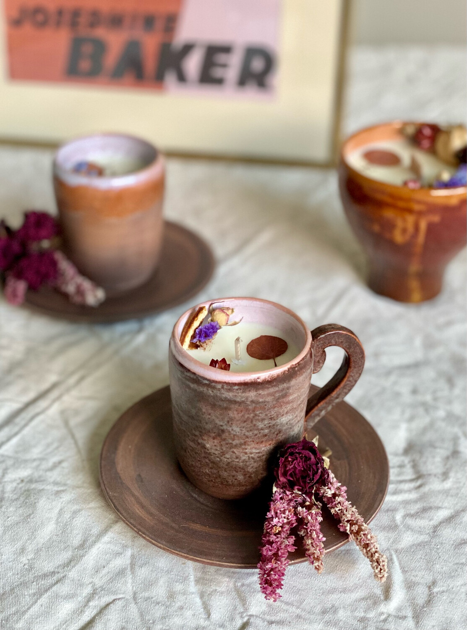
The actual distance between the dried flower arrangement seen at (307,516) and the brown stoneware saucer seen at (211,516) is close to 2 in.
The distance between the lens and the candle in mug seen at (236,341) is 21 in.
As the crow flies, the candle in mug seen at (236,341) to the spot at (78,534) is 5 in.
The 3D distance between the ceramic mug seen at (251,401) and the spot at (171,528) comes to 3 in.
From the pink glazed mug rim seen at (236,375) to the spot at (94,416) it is 6 in.
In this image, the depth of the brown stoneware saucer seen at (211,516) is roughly 21 in.
